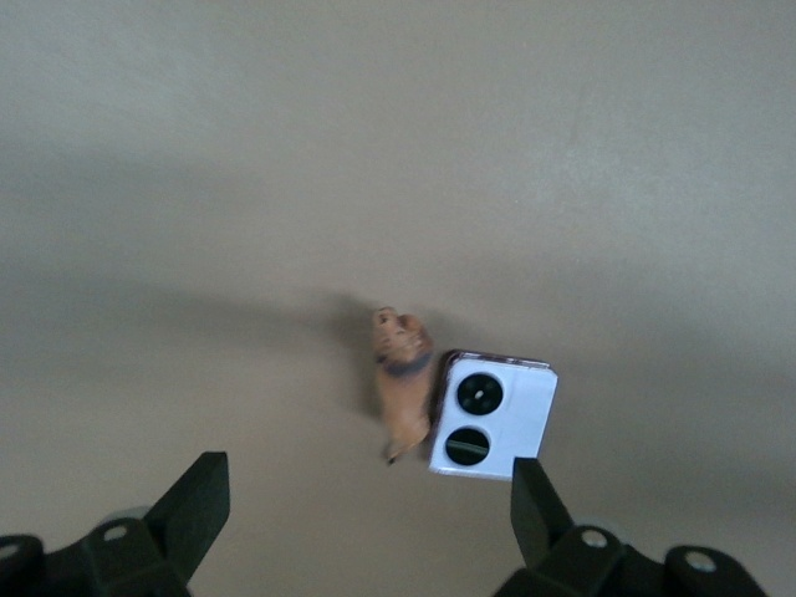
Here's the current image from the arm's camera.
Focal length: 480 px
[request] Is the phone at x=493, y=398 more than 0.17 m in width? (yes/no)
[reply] No.
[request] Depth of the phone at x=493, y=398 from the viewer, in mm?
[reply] About 312 mm.
